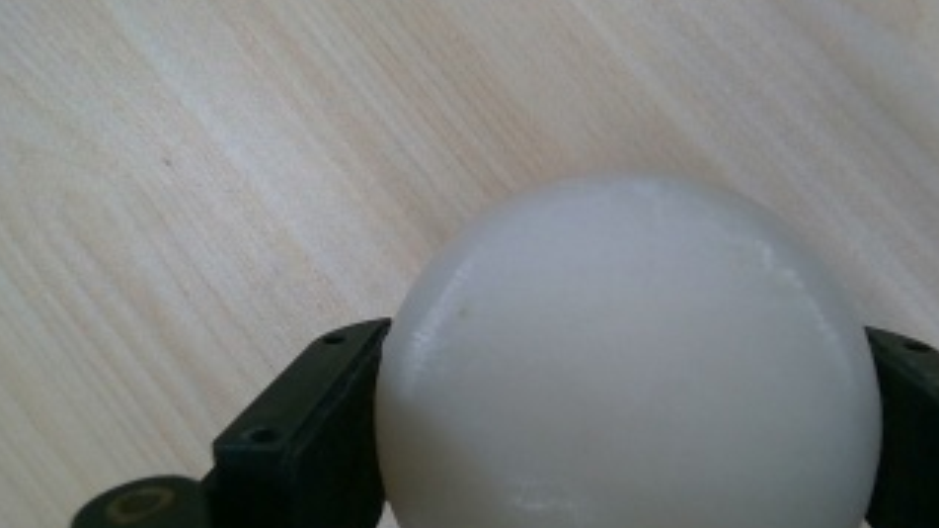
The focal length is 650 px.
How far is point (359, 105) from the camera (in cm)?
14.1
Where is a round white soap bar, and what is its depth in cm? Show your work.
Pixel: (626, 393)
Edge pixels: (377, 421), (878, 421)
Apparent size = 878 − 377 = 501 px
Actual size ≈ 6.2 cm
Distance = focal length × actual size ÷ apparent size = 650 × 6.2 ÷ 501 = 8.0 cm
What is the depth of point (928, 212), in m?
0.14
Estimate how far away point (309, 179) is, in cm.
14.2
